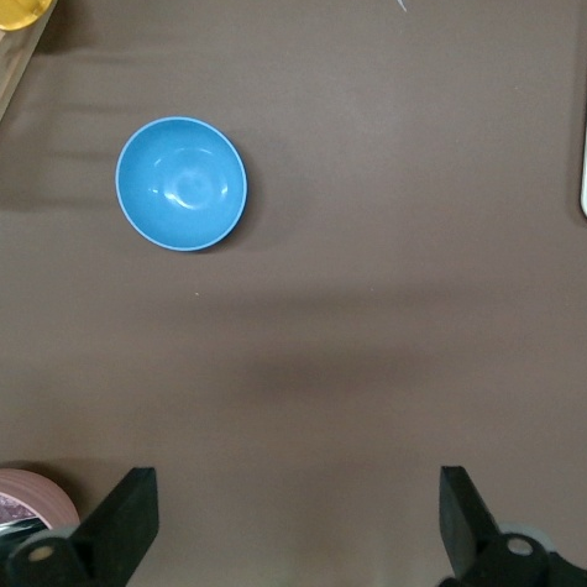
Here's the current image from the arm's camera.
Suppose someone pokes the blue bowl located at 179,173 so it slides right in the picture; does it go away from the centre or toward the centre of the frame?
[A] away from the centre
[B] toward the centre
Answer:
B
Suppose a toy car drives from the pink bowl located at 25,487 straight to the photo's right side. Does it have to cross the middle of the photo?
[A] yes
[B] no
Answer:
A
